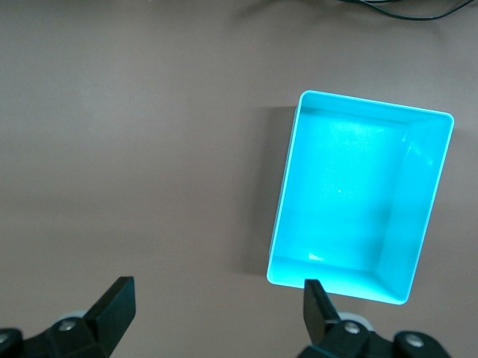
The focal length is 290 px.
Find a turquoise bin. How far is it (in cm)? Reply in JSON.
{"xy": [366, 159], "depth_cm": 55.2}
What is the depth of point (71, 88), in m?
0.555
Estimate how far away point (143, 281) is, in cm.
60.1
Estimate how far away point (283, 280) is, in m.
0.493
